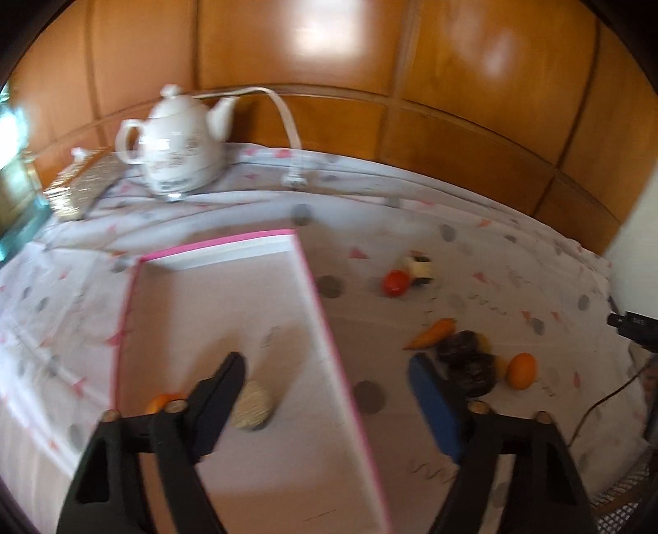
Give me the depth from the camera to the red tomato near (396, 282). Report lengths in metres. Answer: 0.262 metres
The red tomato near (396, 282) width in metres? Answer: 0.031 metres
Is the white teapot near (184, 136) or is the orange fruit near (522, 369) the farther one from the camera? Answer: the white teapot
